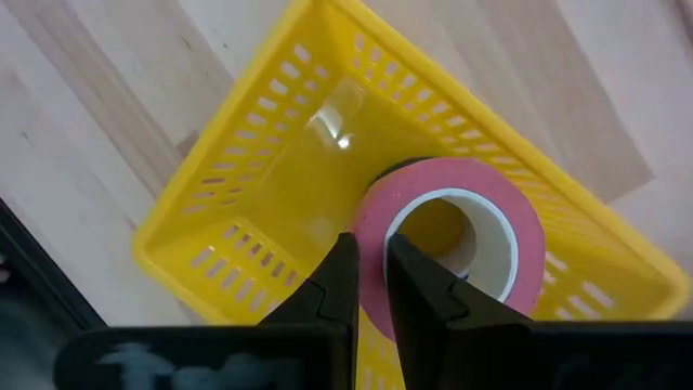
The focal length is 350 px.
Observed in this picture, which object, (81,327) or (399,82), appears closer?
(399,82)

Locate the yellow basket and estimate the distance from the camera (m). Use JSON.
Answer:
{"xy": [238, 217], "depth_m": 0.173}

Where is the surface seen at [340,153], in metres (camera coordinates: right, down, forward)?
(-0.002, -0.019, 0.166)

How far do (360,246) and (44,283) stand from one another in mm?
195

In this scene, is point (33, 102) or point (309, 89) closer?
point (309, 89)

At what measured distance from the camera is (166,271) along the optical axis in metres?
0.12

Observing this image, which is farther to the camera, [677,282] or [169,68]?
[169,68]

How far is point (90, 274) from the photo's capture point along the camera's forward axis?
0.19 meters

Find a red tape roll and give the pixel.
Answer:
(487, 206)

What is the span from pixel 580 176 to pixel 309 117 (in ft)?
0.42

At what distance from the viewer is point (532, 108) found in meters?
0.16

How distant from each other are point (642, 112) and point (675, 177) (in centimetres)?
3.5

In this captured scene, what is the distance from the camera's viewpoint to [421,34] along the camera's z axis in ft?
0.50

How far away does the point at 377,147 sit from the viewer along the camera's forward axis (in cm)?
16.4

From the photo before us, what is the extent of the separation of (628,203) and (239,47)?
194 millimetres

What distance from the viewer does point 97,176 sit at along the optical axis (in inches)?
7.05

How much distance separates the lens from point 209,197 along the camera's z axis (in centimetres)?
13.9

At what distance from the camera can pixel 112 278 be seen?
192mm

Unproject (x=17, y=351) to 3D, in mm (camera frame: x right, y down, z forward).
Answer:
(-192, 92, 206)
